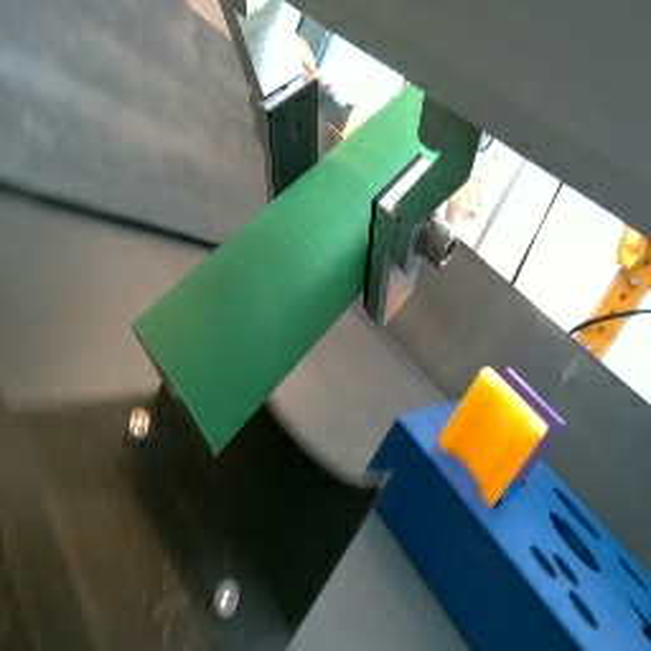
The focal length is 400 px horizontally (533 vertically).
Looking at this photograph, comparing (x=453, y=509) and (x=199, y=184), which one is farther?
(x=199, y=184)

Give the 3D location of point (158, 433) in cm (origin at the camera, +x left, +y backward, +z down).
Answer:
(8.1, -20.1, 4.1)

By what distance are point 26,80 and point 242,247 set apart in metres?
0.291

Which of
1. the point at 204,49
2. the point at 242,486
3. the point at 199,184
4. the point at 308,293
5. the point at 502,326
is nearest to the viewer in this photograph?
the point at 308,293

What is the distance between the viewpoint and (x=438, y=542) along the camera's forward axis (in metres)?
0.253

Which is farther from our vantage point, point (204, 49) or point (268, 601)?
point (204, 49)

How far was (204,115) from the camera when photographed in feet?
1.432

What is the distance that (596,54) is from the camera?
5.3 cm

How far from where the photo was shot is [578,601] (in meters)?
0.246

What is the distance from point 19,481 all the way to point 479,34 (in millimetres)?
163

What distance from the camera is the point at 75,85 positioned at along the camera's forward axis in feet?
1.050

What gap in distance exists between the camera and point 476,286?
1.810 feet

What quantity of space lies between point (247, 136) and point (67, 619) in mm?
452

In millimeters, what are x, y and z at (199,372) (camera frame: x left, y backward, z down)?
(29, -98, 9)

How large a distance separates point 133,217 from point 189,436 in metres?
0.207

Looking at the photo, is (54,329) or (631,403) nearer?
(54,329)

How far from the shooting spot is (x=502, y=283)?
539 mm

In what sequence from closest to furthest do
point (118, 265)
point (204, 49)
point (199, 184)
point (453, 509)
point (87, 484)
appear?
point (87, 484)
point (453, 509)
point (118, 265)
point (199, 184)
point (204, 49)

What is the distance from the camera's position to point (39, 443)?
0.527 feet

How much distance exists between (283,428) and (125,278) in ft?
0.606

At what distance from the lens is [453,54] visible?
2.66 inches

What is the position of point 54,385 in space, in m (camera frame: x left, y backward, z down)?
(0.129, -0.193, 0.022)
